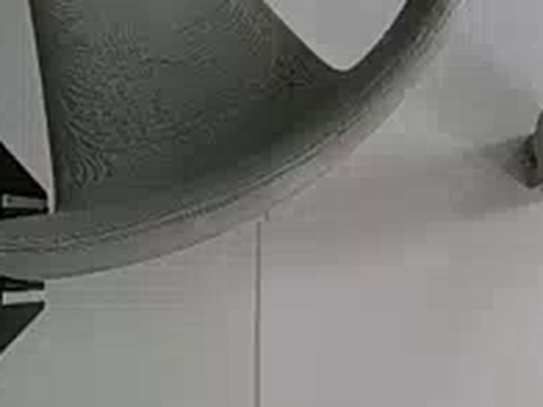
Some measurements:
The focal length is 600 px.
The estimated depth of the surface at (200, 322) from the camera is 396 millimeters.
The distance between the lens and the surface at (278, 350) is 392 millimeters.
Seen from the camera, the surface at (18, 81) lies at a depth of 418 millimeters.
The estimated distance from the surface at (18, 81) to the surface at (461, 153) is 304 millimeters.
Relative to the camera, the surface at (502, 289) sits at a depth of 390 millimeters.
In camera coordinates, the surface at (4, 369) has a depth of 398 millimeters.
The z-distance from the camera to the surface at (461, 153) is 401 millimeters.
